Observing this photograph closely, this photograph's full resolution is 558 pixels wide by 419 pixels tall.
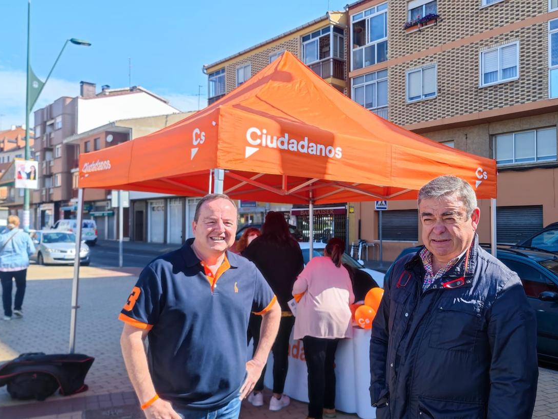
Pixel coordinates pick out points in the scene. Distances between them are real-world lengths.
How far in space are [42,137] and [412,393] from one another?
58.8m

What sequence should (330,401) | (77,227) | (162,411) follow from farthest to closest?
1. (77,227)
2. (330,401)
3. (162,411)

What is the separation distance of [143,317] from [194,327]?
9.7 inches

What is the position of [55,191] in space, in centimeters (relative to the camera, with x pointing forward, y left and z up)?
(5042, 2290, 182)

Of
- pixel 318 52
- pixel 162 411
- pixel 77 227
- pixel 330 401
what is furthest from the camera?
pixel 318 52

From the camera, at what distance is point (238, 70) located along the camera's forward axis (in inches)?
1192

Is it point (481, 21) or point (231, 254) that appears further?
point (481, 21)

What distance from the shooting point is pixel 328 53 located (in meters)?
25.3

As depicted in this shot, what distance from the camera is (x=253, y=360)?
273cm

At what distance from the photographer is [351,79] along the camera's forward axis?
79.1 feet

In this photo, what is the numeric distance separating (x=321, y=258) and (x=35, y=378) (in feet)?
9.45

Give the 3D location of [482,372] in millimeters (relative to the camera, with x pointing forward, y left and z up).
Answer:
(1903, -787, -629)

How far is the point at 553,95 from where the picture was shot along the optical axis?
53.9ft

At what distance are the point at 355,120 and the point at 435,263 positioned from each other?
2.98 meters

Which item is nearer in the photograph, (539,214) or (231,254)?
(231,254)

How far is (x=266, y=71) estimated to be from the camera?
5.41m

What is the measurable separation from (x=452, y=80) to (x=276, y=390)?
58.1 ft

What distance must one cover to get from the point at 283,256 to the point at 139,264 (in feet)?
60.1

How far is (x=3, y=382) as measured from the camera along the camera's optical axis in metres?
4.53

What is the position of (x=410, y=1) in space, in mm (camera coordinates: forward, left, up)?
(21107, -5644, 8918)

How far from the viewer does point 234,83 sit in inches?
1201

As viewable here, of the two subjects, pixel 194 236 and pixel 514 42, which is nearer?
pixel 194 236

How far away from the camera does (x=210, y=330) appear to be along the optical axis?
2391mm
